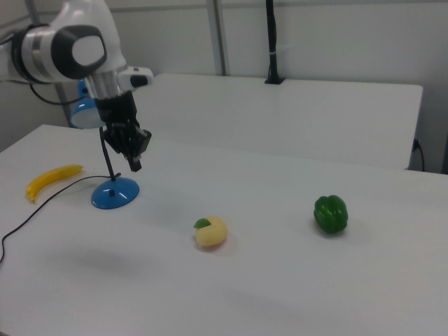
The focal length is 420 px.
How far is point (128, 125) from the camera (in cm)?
86.0
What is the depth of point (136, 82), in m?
0.82
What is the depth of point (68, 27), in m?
0.70
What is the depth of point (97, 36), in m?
0.74
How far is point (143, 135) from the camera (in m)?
0.86
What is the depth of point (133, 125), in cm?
85.8
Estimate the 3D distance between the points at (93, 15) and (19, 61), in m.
0.15
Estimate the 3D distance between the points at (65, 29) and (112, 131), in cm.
24.0
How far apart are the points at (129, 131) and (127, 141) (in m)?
0.02
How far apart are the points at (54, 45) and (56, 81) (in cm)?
7.7
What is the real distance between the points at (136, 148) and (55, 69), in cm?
23.5
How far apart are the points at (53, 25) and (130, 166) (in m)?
0.33
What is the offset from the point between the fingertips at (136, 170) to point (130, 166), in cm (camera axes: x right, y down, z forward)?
-1.1, -0.8, -1.2
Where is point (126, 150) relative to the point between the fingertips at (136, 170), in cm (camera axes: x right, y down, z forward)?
-1.6, -4.3, -2.9
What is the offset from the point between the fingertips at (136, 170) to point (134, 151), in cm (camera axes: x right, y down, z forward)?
0.4, -4.0, -4.6
